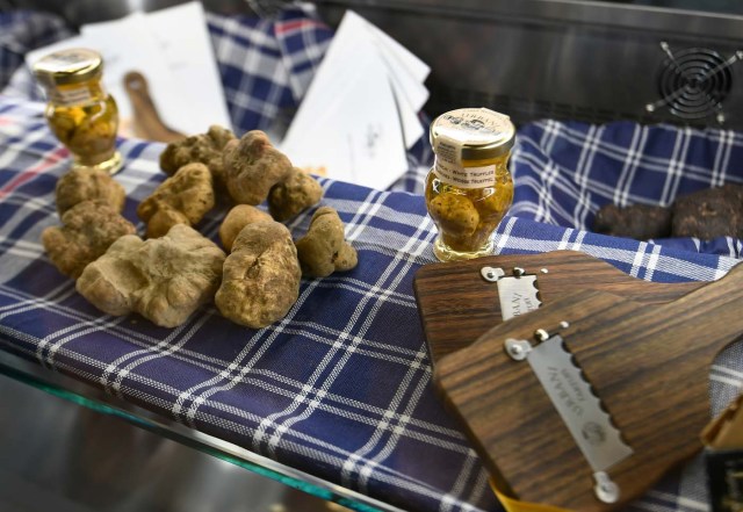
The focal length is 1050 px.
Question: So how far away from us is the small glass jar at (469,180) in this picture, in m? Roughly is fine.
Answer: The small glass jar at (469,180) has a depth from the camera of 0.52 m.

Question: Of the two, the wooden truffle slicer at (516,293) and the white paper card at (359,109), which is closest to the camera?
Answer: Measured from the camera, the closer of the wooden truffle slicer at (516,293) and the white paper card at (359,109) is the wooden truffle slicer.

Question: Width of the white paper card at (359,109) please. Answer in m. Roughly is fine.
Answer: The white paper card at (359,109) has a width of 0.09 m.

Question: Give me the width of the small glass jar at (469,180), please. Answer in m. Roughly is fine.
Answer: The true width of the small glass jar at (469,180) is 0.04 m.

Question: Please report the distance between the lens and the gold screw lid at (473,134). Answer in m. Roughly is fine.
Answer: The gold screw lid at (473,134) lies at roughly 0.51 m from the camera.

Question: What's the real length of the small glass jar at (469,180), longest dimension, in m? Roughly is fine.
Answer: Lengthwise, the small glass jar at (469,180) comes in at around 0.08 m.

